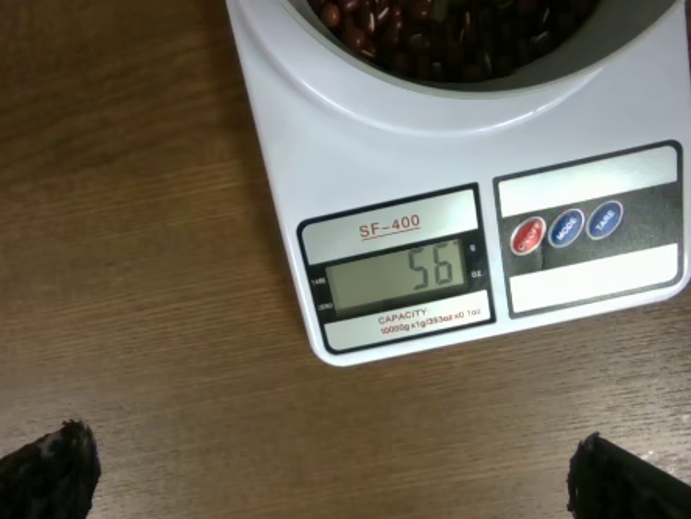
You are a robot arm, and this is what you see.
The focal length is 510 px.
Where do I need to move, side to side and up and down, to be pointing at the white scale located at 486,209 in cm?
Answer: Right by 5.3 centimetres, then up by 1.4 centimetres.
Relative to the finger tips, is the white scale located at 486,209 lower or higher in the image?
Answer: Higher.
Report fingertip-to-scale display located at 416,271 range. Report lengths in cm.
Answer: Approximately 10.9 centimetres.
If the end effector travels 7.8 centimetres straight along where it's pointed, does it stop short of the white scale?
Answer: Yes.
